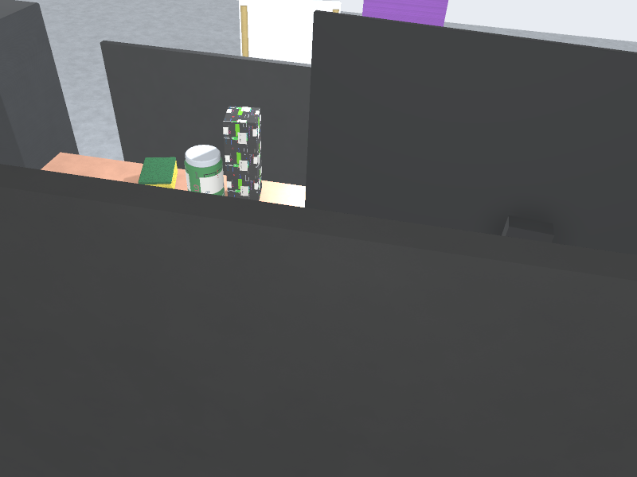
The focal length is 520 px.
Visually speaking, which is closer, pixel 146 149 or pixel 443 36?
pixel 443 36

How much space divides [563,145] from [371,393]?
0.43 metres

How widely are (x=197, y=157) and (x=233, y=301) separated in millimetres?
819

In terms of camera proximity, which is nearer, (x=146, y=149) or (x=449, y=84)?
(x=449, y=84)

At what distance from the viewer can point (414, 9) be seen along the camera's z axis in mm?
2340

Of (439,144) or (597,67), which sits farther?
(439,144)

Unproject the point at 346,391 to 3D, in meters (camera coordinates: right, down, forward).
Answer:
(0.018, 0.096, 0.327)

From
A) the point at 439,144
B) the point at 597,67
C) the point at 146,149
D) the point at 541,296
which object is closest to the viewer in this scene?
the point at 541,296

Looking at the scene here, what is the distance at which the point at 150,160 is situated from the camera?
1.19m

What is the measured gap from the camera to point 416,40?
0.57m

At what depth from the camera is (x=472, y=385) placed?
0.30 meters

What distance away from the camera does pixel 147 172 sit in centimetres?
114.9

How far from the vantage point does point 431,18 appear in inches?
92.61

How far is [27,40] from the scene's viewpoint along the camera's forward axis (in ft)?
5.30

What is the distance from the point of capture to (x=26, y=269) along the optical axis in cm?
30.7

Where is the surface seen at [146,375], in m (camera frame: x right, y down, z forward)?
(-0.117, 0.093, 0.354)

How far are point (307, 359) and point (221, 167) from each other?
2.737 feet

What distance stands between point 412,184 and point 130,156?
3.828 feet

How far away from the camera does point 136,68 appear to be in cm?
141.9

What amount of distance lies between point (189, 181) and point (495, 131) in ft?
2.21

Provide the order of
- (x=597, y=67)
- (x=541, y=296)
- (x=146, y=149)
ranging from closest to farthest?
(x=541, y=296)
(x=597, y=67)
(x=146, y=149)

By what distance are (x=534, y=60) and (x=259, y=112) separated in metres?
0.61

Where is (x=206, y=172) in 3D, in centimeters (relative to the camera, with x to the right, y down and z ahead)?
(-22.8, -13.6, 106.6)
